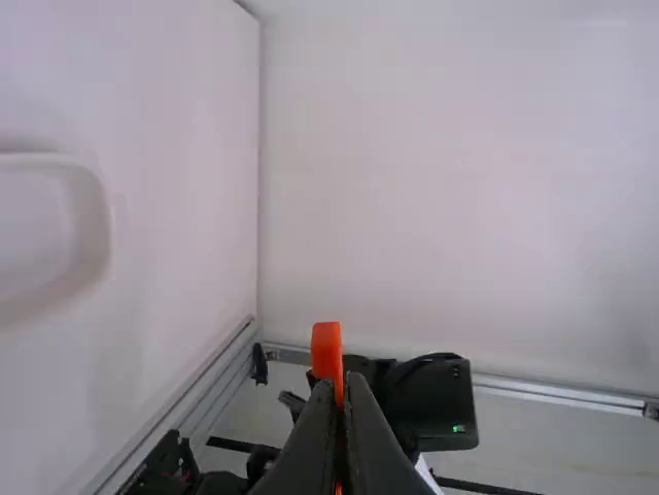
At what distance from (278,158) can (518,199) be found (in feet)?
1.828

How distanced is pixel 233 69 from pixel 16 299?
0.577 m

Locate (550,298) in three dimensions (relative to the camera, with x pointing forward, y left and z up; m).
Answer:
(0.932, -0.494, -0.110)

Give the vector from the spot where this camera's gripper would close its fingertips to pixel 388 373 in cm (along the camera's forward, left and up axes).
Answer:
(21.0, -3.8, -5.8)

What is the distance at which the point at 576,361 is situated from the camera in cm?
95.7

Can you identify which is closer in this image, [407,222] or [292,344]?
[407,222]

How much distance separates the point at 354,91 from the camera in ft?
2.925

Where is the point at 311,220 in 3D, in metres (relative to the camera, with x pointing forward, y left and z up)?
(0.978, 0.065, 0.076)

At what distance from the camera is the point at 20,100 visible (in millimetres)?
360

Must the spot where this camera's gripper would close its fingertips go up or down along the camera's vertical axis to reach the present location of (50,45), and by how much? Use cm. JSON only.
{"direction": "up", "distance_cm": 23.3}

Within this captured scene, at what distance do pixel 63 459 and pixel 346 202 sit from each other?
69.7cm

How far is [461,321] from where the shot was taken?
97.9 centimetres

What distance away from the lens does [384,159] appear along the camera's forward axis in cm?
91.7

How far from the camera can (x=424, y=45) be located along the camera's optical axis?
845 millimetres

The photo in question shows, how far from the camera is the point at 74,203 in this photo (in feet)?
1.360

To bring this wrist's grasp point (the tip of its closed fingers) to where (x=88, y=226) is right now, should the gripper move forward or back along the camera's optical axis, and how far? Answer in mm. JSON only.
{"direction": "forward", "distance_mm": 331}

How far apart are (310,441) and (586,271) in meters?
1.014

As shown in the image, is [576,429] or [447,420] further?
[576,429]

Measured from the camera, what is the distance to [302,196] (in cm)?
96.8

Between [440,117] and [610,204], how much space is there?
415 millimetres

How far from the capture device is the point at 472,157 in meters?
0.886

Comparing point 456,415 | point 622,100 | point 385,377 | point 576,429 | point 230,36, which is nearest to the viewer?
point 456,415

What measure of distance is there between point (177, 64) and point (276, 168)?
1.285ft

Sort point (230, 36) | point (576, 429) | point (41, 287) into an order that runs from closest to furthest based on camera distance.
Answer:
point (41, 287)
point (230, 36)
point (576, 429)

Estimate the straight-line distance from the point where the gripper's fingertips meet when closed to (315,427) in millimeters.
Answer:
28

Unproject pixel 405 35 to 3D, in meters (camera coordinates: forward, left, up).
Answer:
(0.845, -0.141, 0.456)

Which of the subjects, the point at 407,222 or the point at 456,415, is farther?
the point at 407,222
